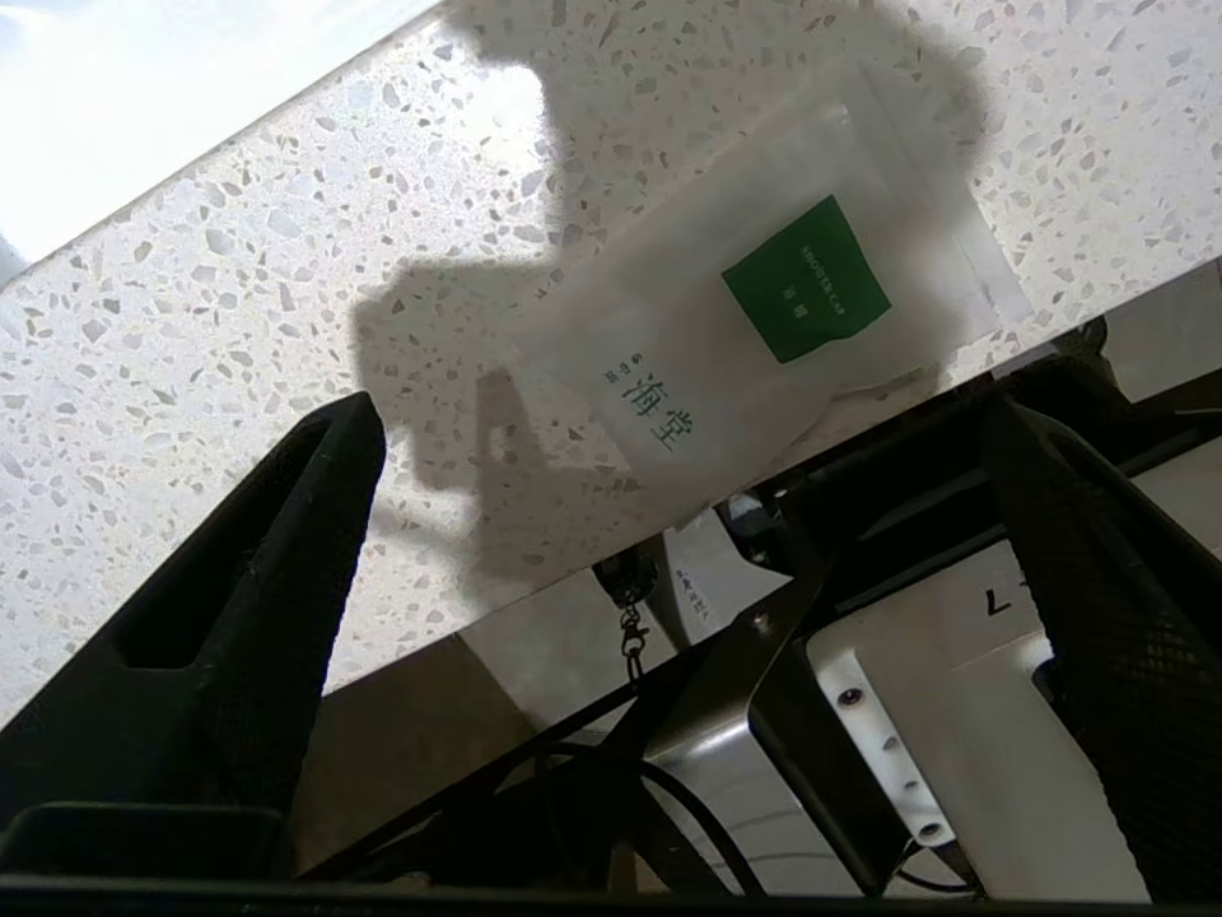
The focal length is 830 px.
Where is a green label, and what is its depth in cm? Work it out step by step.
Location: (769, 336)
Edge pixels: (752, 324), (862, 251)
Size in the image = sqrt((862 - 752)^2 + (324 - 251)^2) = 132 px
Physical size: about 2.9 cm
Distance = focal length * physical size / size in the image = 830 * 2.9 / 132 = 18.2 cm
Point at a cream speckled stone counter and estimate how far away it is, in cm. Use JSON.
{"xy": [120, 381], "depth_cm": 19.9}
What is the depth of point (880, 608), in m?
0.34
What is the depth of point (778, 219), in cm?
18.5
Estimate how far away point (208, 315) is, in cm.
19.4
